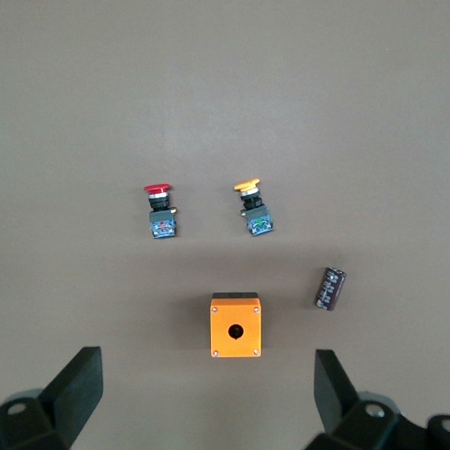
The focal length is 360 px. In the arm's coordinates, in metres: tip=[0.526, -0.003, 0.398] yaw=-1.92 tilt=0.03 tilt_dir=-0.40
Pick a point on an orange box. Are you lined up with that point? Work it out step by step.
Orange box: at (236, 311)
Where the gripper would land: (226, 242)
Gap right in the image ≈ 0.015 m
Gap up in the image ≈ -0.093 m
Image right, in the arm's axes = (cos(yaw), sin(yaw)) = (cos(-1.92), sin(-1.92)) = (-0.342, -0.940)
Image up, in the arm's axes = (-sin(yaw), cos(yaw)) = (0.940, -0.342)
Move = gap right × image right + gap up × image up = 0.015 × (-0.342, -0.940) + (-0.093) × (0.940, -0.342) = (-0.093, 0.018) m
New position = tip + move = (0.526, -0.003) + (-0.093, 0.018) = (0.433, 0.015) m
Length of the move = √((-0.093)² + 0.018²) = 0.095 m
Lined up (within 0.02 m)? 0.095 ≥ 0.02, so no
